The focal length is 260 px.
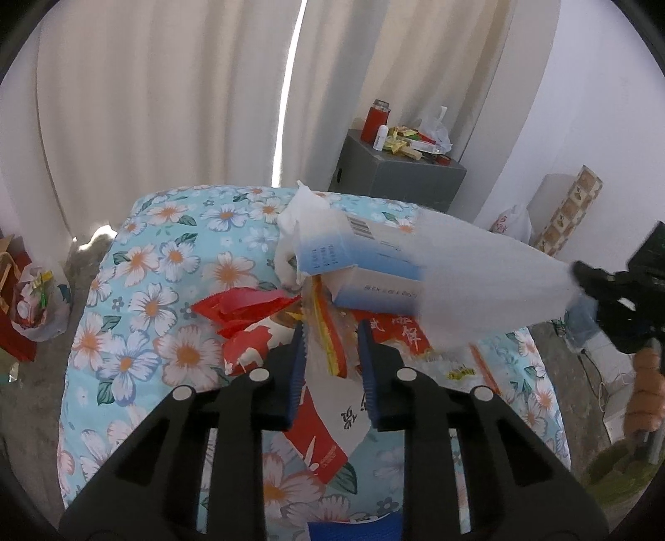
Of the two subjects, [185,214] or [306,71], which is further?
[306,71]

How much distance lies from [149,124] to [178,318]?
2.946 ft

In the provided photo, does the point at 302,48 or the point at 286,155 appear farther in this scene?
the point at 286,155

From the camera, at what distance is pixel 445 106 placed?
1.094 meters

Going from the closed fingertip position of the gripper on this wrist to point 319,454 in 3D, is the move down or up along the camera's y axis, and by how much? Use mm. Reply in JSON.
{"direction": "down", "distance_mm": 86}

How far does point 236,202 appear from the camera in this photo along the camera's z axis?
35.7 cm

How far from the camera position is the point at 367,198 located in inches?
17.31

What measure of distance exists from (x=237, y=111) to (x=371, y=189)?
584 millimetres

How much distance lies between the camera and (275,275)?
27.7 centimetres

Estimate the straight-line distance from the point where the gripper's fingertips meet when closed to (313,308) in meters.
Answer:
0.016

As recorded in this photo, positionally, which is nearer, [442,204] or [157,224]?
[157,224]

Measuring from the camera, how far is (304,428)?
0.125 meters

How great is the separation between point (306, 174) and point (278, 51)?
55.8 cm

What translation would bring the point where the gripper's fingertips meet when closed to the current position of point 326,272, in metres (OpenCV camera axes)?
(-0.004, -0.030, 0.010)

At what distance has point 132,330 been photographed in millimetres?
185

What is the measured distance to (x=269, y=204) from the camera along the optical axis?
0.367m

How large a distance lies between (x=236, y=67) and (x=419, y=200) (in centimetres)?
93.6

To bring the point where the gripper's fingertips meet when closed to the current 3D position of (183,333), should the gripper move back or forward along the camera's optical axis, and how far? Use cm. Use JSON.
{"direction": "forward", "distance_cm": 7.2}

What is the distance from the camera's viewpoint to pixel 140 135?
2.173 feet

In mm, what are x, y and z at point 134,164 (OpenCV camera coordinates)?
(-804, -402, 727)

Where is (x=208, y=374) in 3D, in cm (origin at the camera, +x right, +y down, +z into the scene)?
(-10.7, 9.3, 18.3)

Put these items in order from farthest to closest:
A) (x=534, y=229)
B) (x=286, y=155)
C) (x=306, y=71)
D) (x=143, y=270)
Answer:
(x=534, y=229)
(x=286, y=155)
(x=306, y=71)
(x=143, y=270)

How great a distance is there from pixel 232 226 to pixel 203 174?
30.83 inches

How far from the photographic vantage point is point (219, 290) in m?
0.245

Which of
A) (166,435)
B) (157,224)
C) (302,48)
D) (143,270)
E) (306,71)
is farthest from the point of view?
(306,71)

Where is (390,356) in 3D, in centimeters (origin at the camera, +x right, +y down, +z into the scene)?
(2.1, 3.4, 9.0)

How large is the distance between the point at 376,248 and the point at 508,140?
126.0 cm
